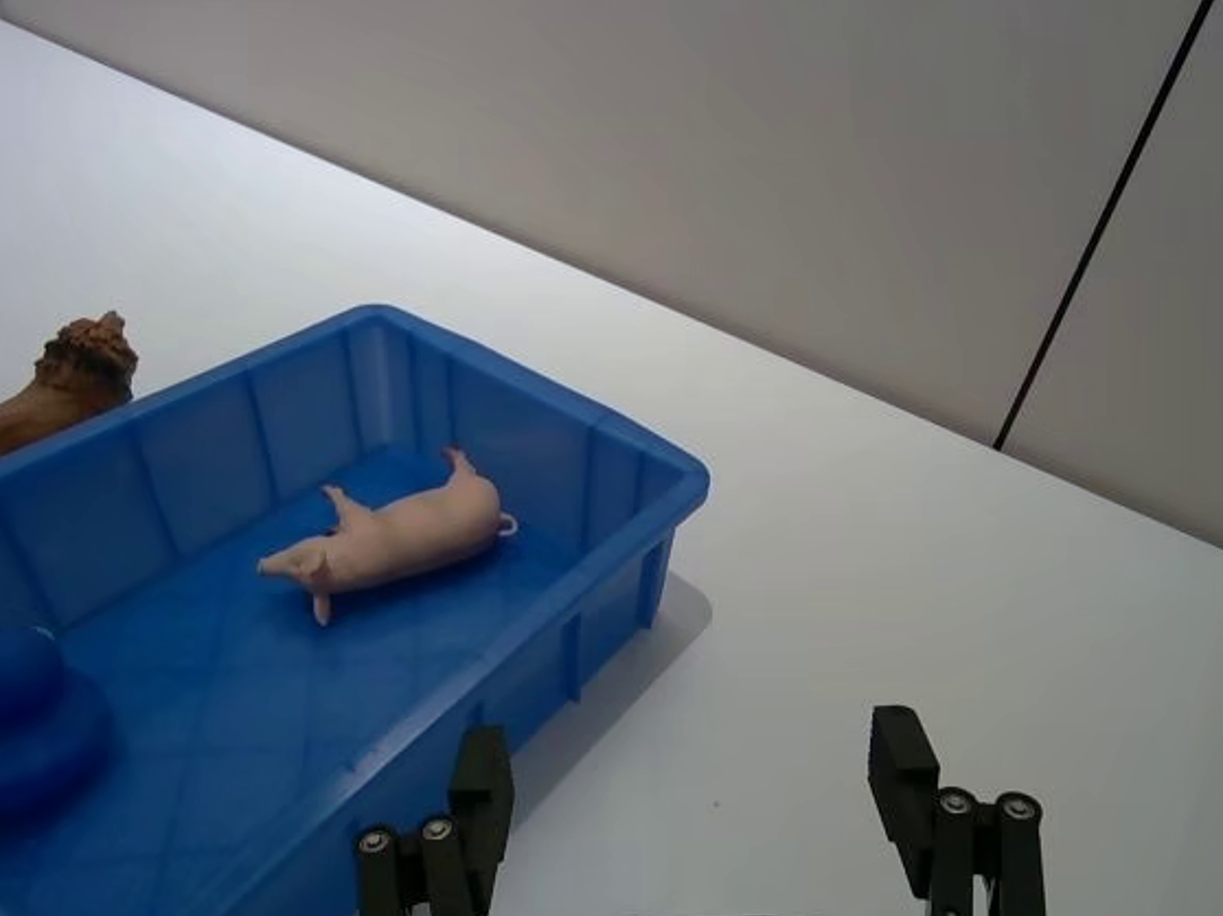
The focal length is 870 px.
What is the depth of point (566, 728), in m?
0.307
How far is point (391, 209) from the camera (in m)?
0.590
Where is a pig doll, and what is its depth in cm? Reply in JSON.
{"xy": [432, 529], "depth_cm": 33.7}
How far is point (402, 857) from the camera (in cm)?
14.3
